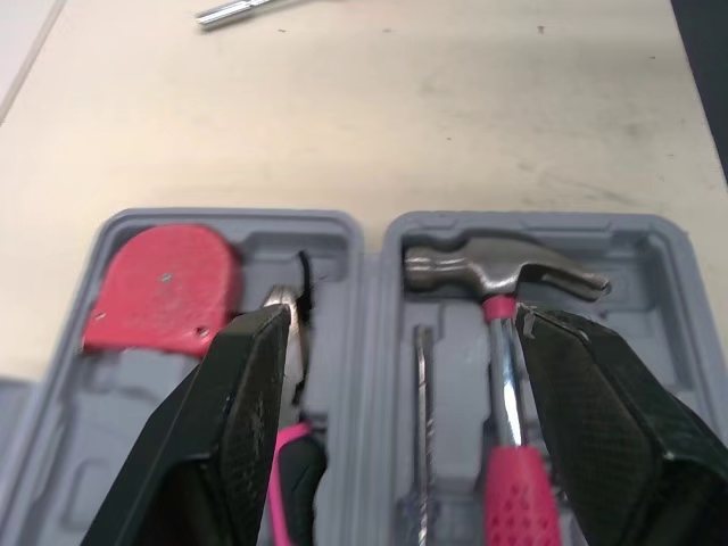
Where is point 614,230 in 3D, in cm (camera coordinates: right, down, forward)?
(9.9, -1.7, 17.8)

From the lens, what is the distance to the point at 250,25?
0.917ft

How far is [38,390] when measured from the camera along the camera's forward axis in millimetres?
169

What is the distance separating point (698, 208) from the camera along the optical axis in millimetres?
201

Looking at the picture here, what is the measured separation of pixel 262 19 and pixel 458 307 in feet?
0.747

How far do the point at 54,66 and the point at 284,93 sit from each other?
0.161 metres

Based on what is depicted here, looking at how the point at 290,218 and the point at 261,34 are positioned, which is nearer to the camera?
the point at 290,218

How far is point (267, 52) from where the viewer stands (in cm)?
26.8

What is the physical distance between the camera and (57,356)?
17.4 cm

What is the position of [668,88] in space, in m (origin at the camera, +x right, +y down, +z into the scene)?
(0.156, -0.096, 0.230)

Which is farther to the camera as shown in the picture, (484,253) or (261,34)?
(261,34)

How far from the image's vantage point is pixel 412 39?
10.28 inches

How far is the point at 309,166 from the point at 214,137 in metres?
0.060

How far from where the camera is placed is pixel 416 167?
0.733ft

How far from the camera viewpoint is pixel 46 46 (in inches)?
11.55

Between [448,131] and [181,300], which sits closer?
[181,300]

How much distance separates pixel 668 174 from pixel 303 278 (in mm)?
177
